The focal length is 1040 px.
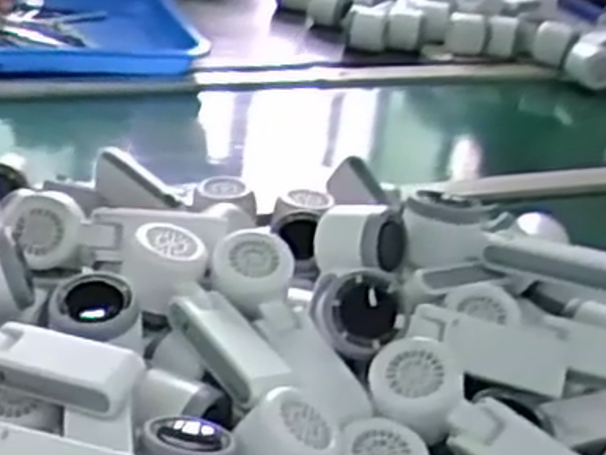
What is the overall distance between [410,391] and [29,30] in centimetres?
85.8

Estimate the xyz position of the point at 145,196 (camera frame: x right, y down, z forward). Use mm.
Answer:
(-130, -26, 852)

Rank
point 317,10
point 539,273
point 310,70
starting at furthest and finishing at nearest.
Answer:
point 317,10 > point 310,70 > point 539,273

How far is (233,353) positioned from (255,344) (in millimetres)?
17

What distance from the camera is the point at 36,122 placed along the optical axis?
1.503 meters

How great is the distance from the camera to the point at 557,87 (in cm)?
150.8

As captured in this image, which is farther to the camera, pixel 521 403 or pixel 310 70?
pixel 310 70

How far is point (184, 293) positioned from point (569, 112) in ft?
3.049

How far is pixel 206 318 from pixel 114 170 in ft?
0.739

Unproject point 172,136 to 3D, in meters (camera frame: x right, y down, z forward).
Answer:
(-0.172, -0.121, 1.363)

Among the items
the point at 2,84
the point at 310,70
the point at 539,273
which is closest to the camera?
the point at 539,273

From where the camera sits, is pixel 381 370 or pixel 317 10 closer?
pixel 381 370

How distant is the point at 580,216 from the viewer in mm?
1202

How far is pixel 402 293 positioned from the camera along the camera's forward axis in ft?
2.355

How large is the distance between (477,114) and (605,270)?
2.788 ft

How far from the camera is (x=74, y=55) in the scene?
1.234m

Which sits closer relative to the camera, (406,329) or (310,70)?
(406,329)

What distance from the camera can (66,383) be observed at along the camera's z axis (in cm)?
58.8

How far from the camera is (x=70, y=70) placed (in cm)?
123.4

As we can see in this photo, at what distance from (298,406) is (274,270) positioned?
0.131 metres

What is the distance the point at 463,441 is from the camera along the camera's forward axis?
2.166ft

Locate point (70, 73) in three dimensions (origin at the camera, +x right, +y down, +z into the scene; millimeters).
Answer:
(-281, -187, 1235)

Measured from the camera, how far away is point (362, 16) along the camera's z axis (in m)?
1.457
